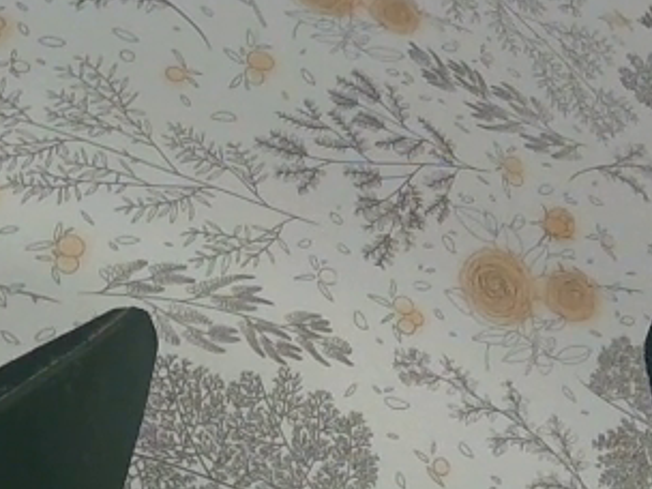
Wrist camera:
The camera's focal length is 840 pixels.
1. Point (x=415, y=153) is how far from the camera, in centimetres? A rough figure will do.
41 cm
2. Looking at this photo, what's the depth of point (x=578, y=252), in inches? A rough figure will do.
17 in
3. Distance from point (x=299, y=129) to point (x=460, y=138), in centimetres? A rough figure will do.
9 cm
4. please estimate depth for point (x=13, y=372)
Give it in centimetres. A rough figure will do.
11 cm
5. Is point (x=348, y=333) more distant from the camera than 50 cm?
no
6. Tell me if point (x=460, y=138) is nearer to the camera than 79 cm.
yes
